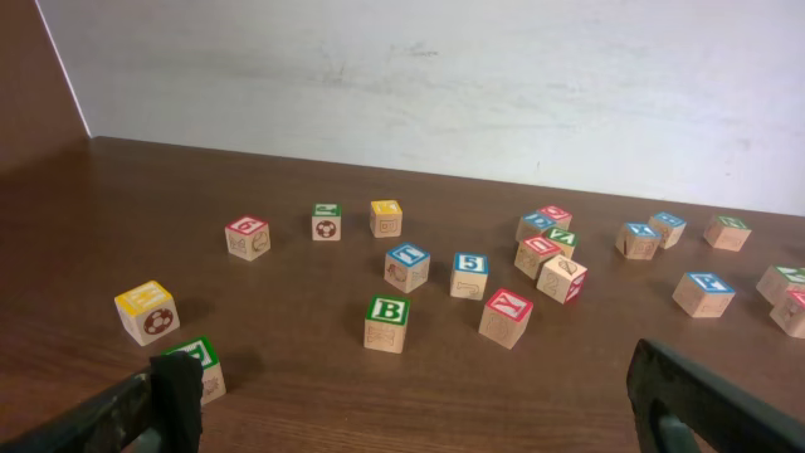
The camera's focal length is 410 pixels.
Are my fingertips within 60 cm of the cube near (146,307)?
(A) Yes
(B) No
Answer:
(A) Yes
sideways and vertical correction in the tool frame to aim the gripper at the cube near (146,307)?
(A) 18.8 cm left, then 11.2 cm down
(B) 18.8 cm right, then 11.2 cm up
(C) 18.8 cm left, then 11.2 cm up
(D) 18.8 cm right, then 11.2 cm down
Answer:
(A) 18.8 cm left, then 11.2 cm down
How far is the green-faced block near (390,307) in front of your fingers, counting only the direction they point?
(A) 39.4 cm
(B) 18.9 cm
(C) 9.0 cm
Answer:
(B) 18.9 cm
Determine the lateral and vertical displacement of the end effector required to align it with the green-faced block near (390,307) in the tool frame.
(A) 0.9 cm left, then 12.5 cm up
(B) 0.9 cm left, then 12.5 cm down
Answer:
(B) 0.9 cm left, then 12.5 cm down
